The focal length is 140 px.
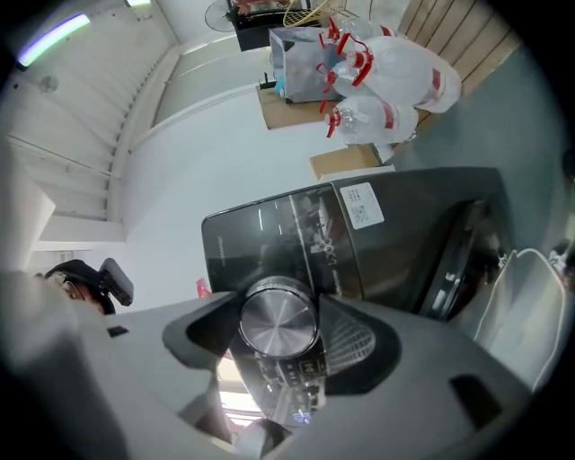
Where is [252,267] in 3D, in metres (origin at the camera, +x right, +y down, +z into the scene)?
(-0.023, 0.029, 0.101)

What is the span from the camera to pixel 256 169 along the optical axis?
0.905 metres

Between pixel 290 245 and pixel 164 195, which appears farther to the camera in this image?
pixel 164 195

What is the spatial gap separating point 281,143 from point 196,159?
703 mm

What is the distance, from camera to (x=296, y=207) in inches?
4.12

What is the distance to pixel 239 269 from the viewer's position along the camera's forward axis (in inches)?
4.01

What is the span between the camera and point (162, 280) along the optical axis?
872mm

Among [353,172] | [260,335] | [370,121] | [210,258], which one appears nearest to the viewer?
[260,335]

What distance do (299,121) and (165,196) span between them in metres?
1.253

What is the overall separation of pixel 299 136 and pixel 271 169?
360mm

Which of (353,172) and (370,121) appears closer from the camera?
(370,121)

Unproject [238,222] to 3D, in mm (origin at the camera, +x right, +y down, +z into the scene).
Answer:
(-35, -6, 107)

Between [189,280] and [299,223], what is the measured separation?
3.649 feet

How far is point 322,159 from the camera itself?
83.8 cm

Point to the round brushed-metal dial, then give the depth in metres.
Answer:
(278,322), 0.079 metres

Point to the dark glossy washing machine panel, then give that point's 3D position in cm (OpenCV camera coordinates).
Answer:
(269, 228), at (-1.0, -0.1, 10.4)

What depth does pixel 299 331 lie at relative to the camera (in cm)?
7.6

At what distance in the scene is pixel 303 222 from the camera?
0.335 ft

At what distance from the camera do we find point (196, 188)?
2.988 feet
